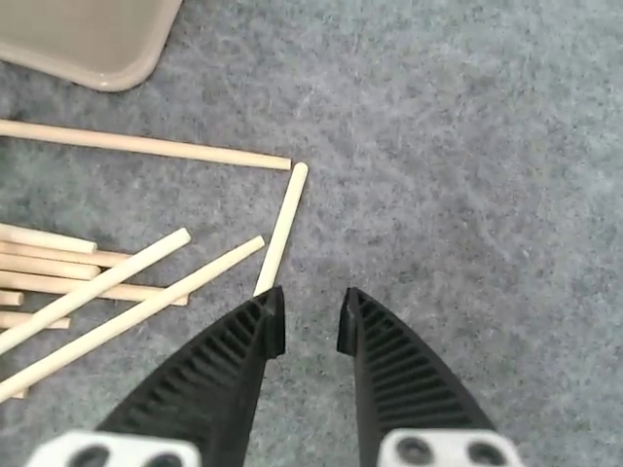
**How much distance lies between the spot at pixel column 546, row 451 and the spot at pixel column 88, row 16, point to point? Measure in cm. Format: JSON**
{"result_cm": 21.9}

**Can you tell how far the spot at pixel column 546, row 451 is from the camera? Measure in cm. Format: JSON**
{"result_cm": 16.2}

**What's the z-distance of the spot at pixel column 537, row 448 from the camera? Measure in cm. Format: JSON**
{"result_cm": 16.2}

**How far does the camera sit from the spot at pixel column 92, row 365? Measure in cm. Format: JSON**
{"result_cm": 15.2}

